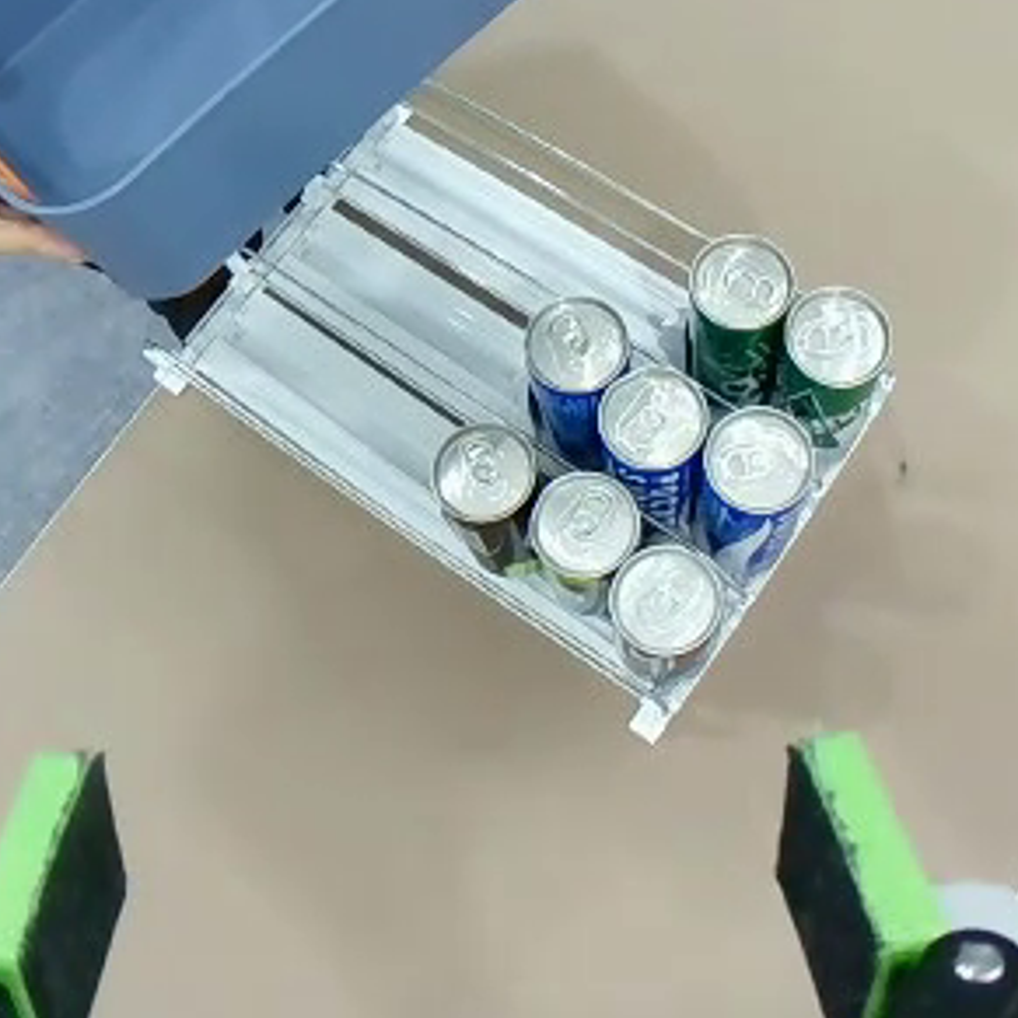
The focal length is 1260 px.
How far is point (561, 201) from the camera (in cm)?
78.9
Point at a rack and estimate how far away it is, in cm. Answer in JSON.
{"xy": [365, 334], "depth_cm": 77.3}
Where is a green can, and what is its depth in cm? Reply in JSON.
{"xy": [841, 330], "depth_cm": 58.5}
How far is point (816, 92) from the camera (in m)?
0.792
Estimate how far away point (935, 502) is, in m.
0.687
